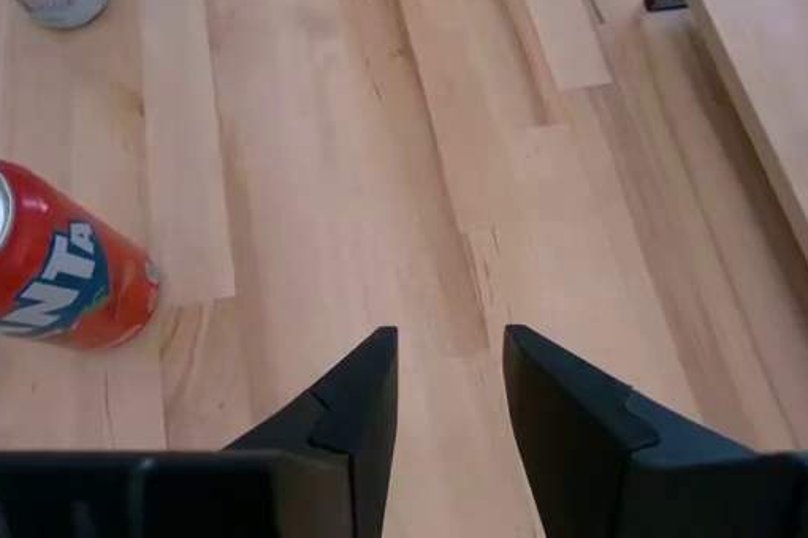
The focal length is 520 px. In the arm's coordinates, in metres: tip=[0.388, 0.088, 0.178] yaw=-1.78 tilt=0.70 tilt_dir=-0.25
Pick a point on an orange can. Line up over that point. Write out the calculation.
Orange can: at (15, 269)
Spot straight below the gripper: (416, 402)
Offset right in the image ≈ -0.152 m
Offset up in the image ≈ 0.038 m
Image right, in the arm's axes = (cos(yaw), sin(yaw)) = (cos(-1.78), sin(-1.78)) = (-0.208, -0.978)
Image up, in the arm's axes = (-sin(yaw), cos(yaw)) = (0.978, -0.208)
Move = offset right × image right + offset up × image up = -0.152 × (-0.208, -0.978) + 0.038 × (0.978, -0.208) = (0.069, 0.141) m
Goal = tip + move = (0.388, 0.088) + (0.069, 0.141) = (0.457, 0.229) m
Length of the move = √(0.069² + 0.141²) = 0.157 m
Lined up before moving (within 0.02 m)? 0.157 ≥ 0.02, so no
